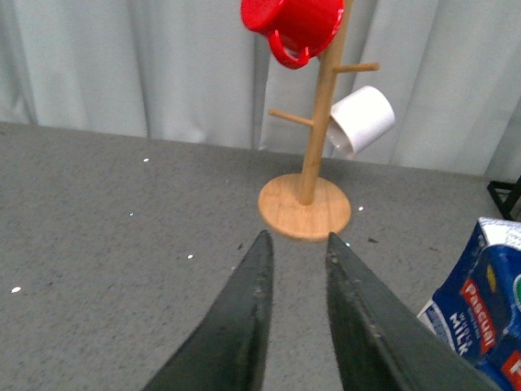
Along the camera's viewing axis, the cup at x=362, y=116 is 0.428 metres out.
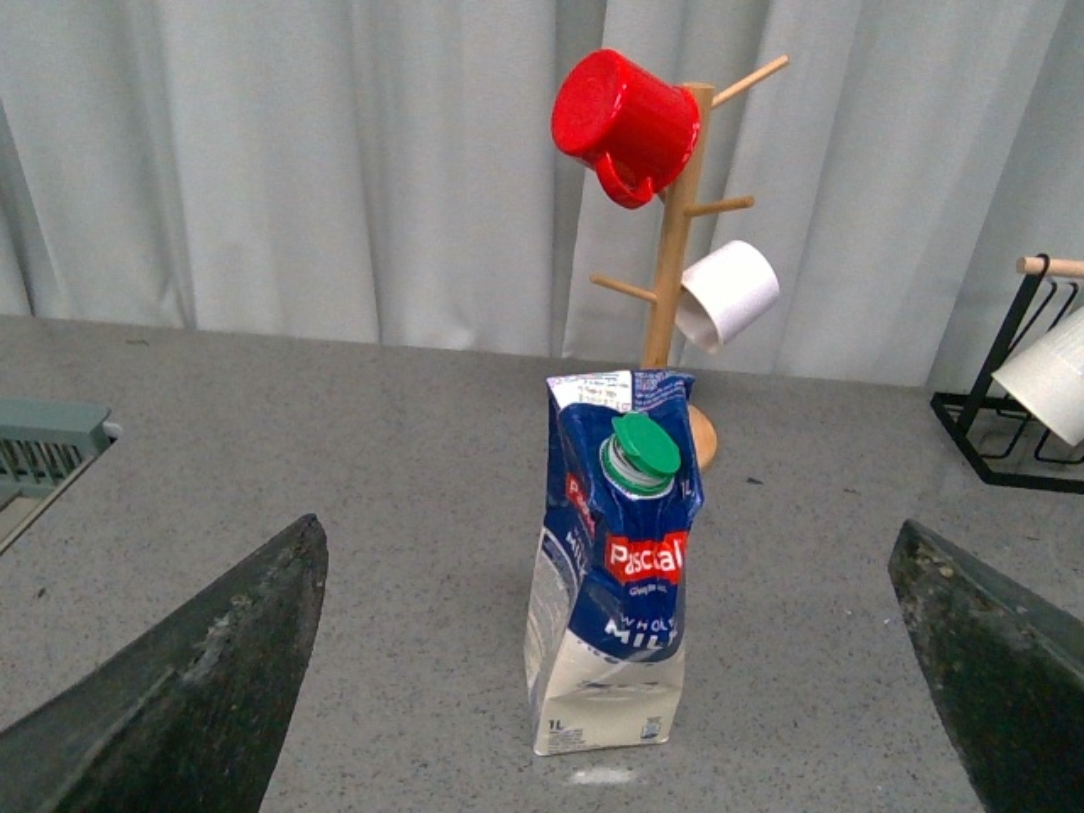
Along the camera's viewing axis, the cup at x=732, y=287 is 0.519 metres out.
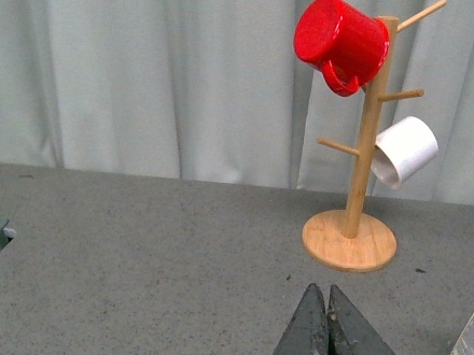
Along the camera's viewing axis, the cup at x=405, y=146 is 0.513 metres out.
